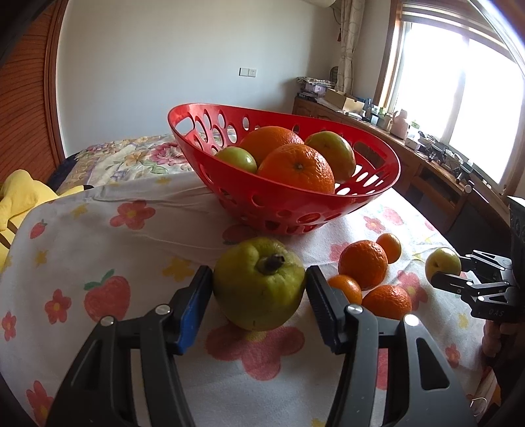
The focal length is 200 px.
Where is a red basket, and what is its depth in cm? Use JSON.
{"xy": [295, 204], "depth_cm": 12.6}
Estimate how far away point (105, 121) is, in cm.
130.9
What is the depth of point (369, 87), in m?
1.429
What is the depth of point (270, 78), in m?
1.699
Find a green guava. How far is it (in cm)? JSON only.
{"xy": [259, 284], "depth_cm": 8.9}
